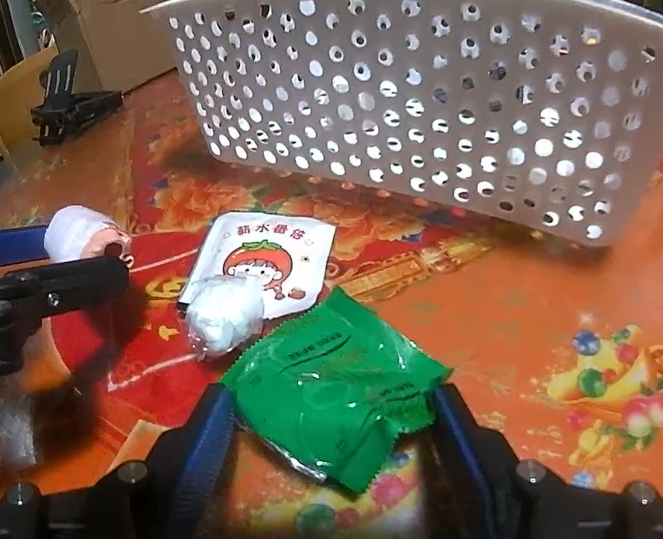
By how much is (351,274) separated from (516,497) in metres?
0.14

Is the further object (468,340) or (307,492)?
(468,340)

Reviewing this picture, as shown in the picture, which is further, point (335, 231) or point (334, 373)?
point (335, 231)

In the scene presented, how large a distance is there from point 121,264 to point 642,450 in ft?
0.72

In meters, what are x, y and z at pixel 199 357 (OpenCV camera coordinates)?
(-0.057, 0.038, 0.165)

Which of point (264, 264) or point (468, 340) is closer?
point (468, 340)

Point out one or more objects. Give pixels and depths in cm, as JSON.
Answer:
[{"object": "roll", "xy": [75, 232], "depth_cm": 15.3}, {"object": "green packet", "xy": [336, 400], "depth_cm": 11.4}]

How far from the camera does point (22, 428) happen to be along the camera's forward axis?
0.14 metres

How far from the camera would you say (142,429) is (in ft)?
0.46

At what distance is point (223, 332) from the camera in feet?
0.47

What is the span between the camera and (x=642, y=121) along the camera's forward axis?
0.387 ft

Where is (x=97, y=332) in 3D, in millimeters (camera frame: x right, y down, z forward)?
(-119, 31, 180)

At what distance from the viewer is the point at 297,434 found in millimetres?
112

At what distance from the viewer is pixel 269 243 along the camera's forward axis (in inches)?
7.59

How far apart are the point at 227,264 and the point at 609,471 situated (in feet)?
0.61

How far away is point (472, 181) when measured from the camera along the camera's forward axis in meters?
0.18

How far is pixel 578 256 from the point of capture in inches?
7.32

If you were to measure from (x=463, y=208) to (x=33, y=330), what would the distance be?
0.20m
